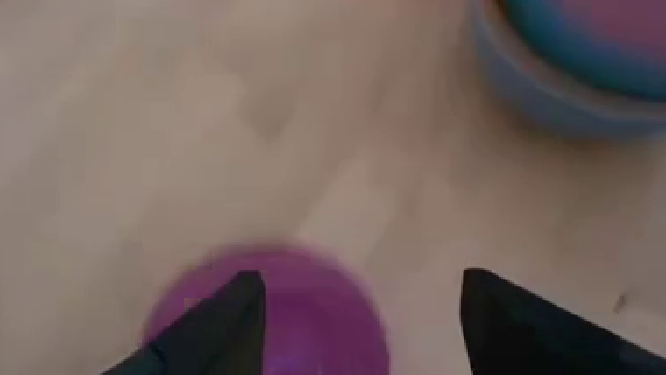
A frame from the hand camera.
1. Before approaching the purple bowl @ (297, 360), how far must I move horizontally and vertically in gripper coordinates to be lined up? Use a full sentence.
The in-plane displacement from the gripper axis to the purple bowl @ (297, 360) amounts to 0.020 m to the left and 0.133 m down.
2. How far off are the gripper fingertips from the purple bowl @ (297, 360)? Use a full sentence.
From the end effector fingertips to the purple bowl @ (297, 360) it is 0.213 m.
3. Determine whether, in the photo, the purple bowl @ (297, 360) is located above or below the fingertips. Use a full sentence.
The purple bowl @ (297, 360) appears below the fingertips in the photo.
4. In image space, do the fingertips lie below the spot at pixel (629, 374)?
No.
